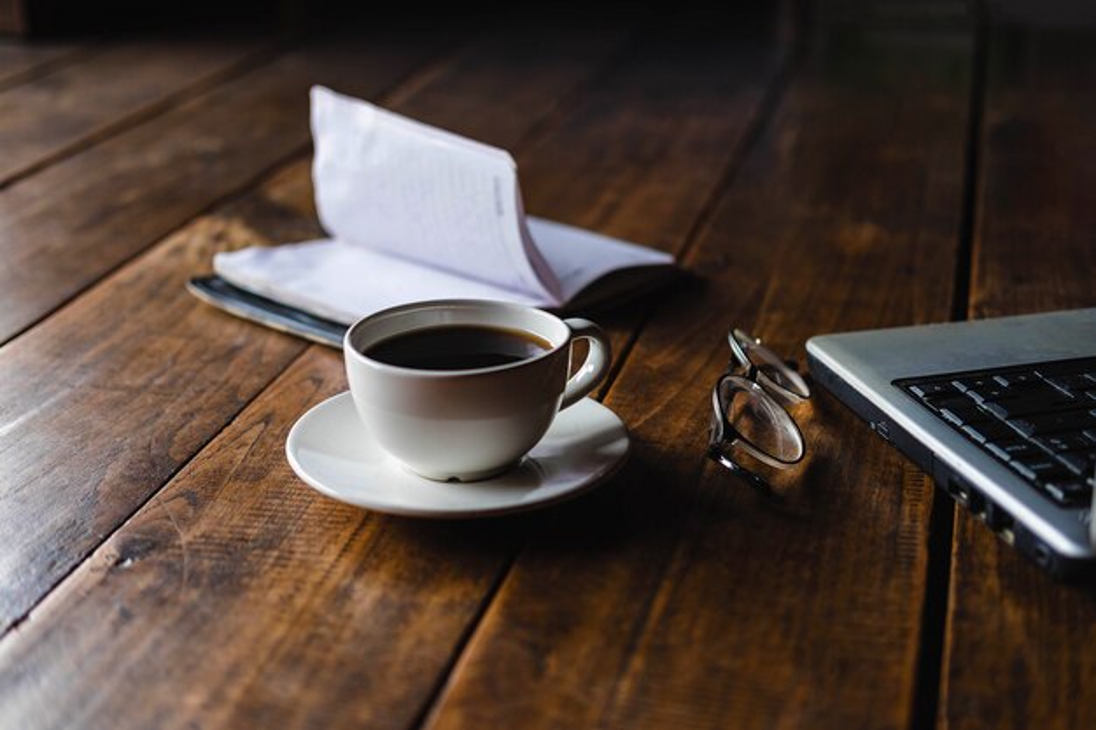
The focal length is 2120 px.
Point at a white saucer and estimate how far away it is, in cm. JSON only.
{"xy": [412, 494], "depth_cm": 90.9}
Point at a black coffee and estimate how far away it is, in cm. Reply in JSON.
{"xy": [457, 347], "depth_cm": 96.3}
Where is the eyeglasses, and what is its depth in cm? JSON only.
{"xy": [755, 408], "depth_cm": 101.3}
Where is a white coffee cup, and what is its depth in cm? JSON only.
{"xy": [466, 398], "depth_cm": 89.8}
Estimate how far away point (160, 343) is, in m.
1.161
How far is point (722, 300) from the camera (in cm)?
122.3
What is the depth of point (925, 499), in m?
0.941
